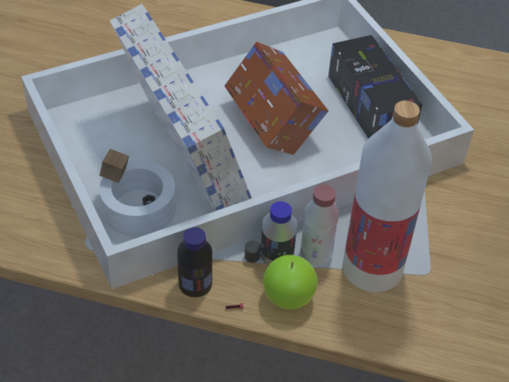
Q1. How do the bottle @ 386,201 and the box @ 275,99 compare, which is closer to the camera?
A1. the bottle

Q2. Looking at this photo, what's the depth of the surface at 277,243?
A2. 1.28 m

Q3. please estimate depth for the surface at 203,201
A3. 1.40 m

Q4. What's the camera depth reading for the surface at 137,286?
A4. 1.29 m

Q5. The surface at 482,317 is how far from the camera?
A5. 1.28 m

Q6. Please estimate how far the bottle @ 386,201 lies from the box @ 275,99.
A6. 0.34 m

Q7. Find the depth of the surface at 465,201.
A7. 1.42 m

